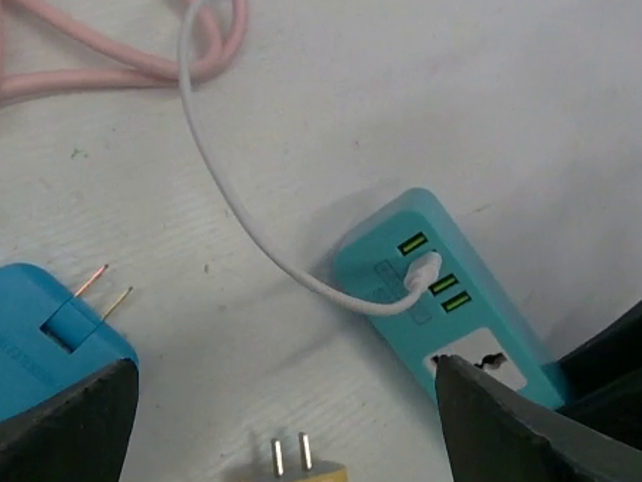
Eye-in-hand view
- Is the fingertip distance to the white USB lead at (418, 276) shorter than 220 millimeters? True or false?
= true
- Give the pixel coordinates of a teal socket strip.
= (446, 298)
